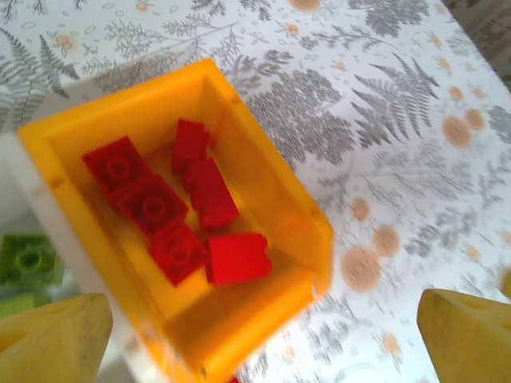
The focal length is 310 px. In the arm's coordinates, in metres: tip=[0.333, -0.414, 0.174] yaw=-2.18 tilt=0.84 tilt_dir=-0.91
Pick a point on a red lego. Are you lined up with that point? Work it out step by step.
Red lego: at (204, 185)
Going straight down, the gripper lands at: (202, 304)
Gap right in the picture ~ -0.006 m
Gap up in the picture ~ 0.080 m
Picture right, in the arm's axes = (cos(yaw), sin(yaw)) = (cos(-2.18), sin(-2.18)) = (-0.572, -0.820)
Picture up, in the arm's axes = (-sin(yaw), cos(yaw)) = (0.820, -0.572)
Move = gap right * picture right + gap up * picture up = -0.006 * (-0.572, -0.820) + 0.080 * (0.820, -0.572) = (0.069, -0.041) m
New position = tip + move = (0.333, -0.414) + (0.069, -0.041) = (0.402, -0.455) m
Distance to move = sqrt(0.069**2 + (-0.041)**2) = 0.080 m
Lined up (within 0.02 m)? 0.080 >= 0.02, so no
